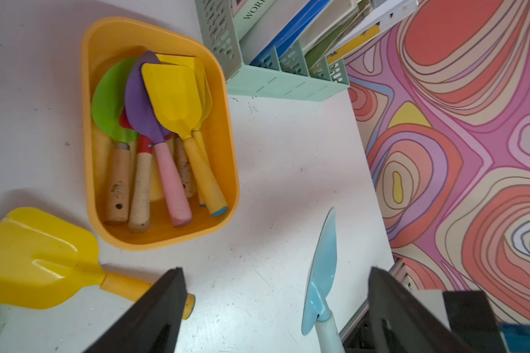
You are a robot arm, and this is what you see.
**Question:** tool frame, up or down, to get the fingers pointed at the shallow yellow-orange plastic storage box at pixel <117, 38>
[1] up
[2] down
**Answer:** 1

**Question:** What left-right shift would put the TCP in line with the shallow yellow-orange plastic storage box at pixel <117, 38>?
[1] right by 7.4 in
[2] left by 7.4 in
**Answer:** 2

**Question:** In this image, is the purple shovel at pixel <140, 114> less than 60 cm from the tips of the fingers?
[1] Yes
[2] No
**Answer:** 1

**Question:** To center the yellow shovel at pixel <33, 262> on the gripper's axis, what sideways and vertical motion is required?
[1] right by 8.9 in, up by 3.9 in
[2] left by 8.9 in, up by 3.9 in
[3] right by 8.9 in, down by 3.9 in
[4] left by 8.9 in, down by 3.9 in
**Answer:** 4

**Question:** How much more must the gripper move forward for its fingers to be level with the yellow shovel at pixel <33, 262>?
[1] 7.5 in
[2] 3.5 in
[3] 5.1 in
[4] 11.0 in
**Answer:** 2

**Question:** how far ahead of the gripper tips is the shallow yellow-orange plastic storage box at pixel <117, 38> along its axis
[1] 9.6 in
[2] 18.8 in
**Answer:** 1

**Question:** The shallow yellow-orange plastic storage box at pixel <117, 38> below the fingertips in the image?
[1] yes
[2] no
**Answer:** 2

